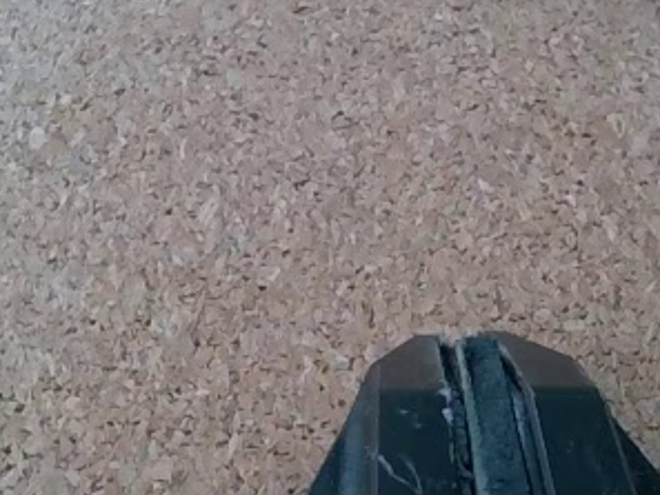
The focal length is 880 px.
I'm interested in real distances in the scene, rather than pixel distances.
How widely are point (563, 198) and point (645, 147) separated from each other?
15 millimetres

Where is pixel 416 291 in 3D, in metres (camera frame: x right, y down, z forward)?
(0.012, 0.006, 0.115)

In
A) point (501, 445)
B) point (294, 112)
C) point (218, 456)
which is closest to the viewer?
point (501, 445)

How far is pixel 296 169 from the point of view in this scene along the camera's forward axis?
130mm

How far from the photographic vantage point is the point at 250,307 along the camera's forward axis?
11.8 cm

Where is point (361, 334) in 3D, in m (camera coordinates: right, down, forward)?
(0.004, 0.011, 0.112)

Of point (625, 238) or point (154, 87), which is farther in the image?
point (154, 87)

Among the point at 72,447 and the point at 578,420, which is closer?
the point at 578,420

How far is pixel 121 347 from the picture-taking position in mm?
117

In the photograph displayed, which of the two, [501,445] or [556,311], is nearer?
[501,445]

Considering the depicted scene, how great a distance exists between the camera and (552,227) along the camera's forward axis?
118 millimetres

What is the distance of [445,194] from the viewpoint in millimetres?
124

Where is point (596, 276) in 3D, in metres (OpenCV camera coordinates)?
(0.035, 0.004, 0.112)

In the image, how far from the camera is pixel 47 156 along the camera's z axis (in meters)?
0.14

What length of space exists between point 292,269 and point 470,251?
0.079 feet

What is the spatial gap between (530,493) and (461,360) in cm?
2.4

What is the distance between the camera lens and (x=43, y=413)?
11.3cm

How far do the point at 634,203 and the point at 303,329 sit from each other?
0.158 ft

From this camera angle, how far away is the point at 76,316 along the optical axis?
0.397ft

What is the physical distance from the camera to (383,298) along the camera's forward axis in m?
0.12

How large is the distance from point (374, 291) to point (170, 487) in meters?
0.04

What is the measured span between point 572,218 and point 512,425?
50 millimetres

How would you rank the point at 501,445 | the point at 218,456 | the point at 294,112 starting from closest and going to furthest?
the point at 501,445
the point at 218,456
the point at 294,112
